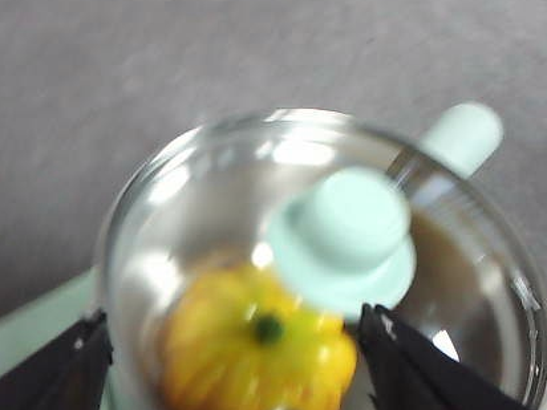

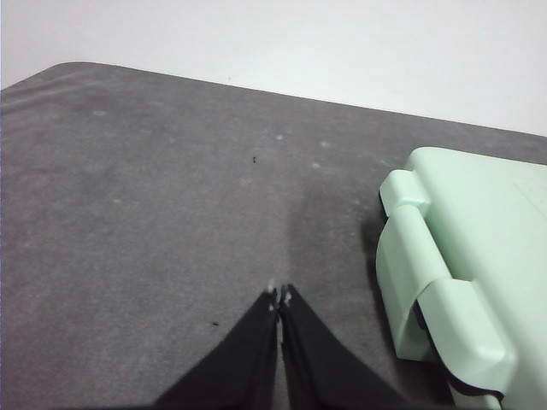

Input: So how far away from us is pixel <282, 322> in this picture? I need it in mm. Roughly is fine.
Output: 104
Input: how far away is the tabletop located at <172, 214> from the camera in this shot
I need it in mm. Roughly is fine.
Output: 346
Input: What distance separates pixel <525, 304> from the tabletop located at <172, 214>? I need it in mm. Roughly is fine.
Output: 269
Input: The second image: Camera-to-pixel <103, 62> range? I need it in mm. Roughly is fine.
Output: 673
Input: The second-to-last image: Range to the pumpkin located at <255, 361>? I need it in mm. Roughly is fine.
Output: 221
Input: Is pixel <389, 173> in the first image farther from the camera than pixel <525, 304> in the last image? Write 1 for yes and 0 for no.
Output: 1
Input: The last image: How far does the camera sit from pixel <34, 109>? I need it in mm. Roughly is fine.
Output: 480
